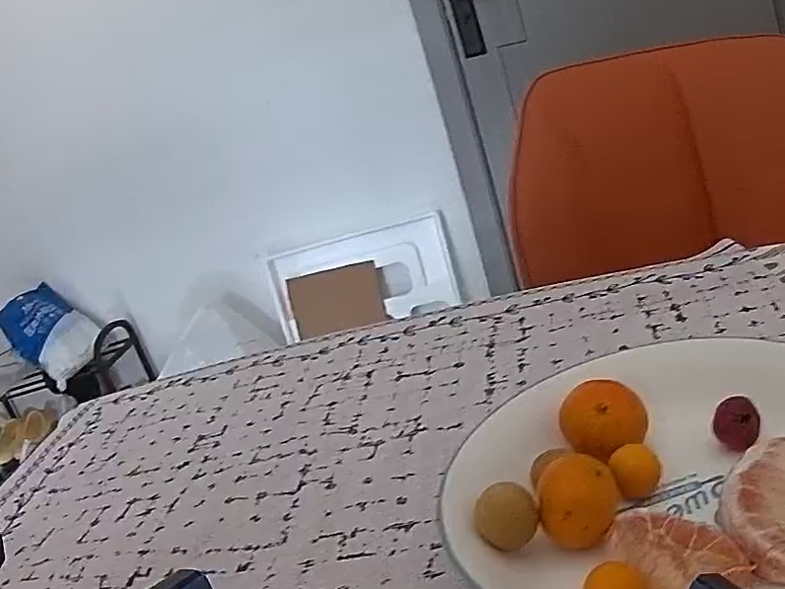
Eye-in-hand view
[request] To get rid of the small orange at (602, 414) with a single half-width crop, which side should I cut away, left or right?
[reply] right
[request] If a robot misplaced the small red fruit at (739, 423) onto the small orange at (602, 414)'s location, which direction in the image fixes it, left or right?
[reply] right
